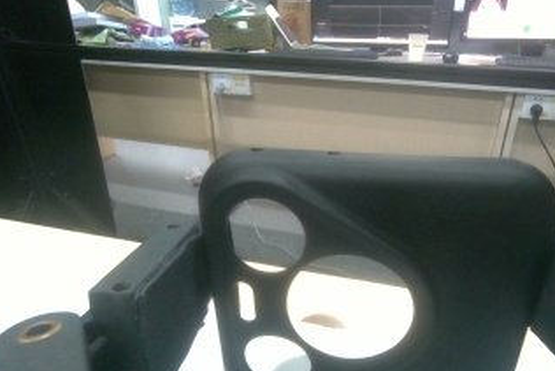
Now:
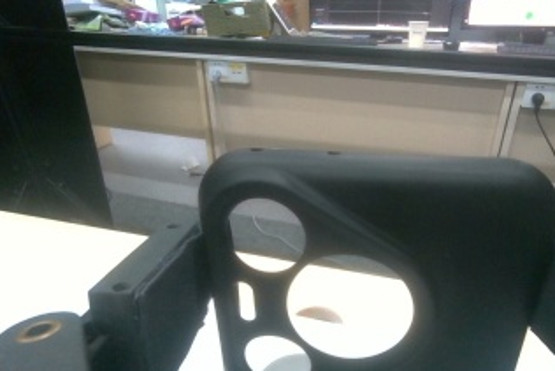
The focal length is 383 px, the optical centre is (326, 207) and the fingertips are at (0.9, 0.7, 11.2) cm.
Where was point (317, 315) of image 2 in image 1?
[319, 321]
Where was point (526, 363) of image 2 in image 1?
[525, 363]
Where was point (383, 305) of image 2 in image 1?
[383, 309]
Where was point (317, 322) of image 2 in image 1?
[319, 327]
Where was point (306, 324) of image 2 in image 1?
[308, 328]
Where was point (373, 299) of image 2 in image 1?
[373, 305]
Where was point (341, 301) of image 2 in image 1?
[342, 307]
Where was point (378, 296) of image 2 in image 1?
[378, 302]
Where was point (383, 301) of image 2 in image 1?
[383, 306]
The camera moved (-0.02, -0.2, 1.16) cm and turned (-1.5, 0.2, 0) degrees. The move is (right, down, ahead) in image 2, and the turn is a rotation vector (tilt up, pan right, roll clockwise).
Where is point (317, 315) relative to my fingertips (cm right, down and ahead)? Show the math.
Match in image 1: (319, 321)
Lens distortion: small
Corrected for the turn = (319, 321) rotated by (1.5, -0.2, 0) degrees = (318, 310)
Parallax in y = 310 - 315 = -5 px, too small to triangulate
Estimated depth ≈ 34.1 cm
Right of the camera = (x - centre x) × depth / focal length = (317 - 326) × 34.1 / 383 = -0.8 cm
Down from the camera = (y - centre y) × depth / focal length = (315 - 207) × 34.1 / 383 = 9.6 cm
From the fingertips = (right, down, depth) - fingertips = (-0.8, 9.6, 34.1) - (0.9, 0.7, 11.2) = (-1.7, 8.9, 22.9) cm
Between the fingers? no
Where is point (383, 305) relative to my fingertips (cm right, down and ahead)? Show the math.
Match in image 1: (383, 309)
Lens distortion: small
Corrected for the turn = (383, 309) rotated by (1.5, -0.2, 0) degrees = (381, 298)
Parallax in y = 298 - 305 = -7 px, too small to triangulate
Estimated depth ≈ 35.5 cm
Right of the camera = (x - centre x) × depth / focal length = (383 - 326) × 35.5 / 383 = 5.3 cm
Down from the camera = (y - centre y) × depth / focal length = (305 - 207) × 35.5 / 383 = 9.1 cm
From the fingertips = (right, down, depth) - fingertips = (5.3, 9.1, 35.5) - (0.9, 0.7, 11.2) = (4.4, 8.4, 24.3) cm
Between the fingers? no
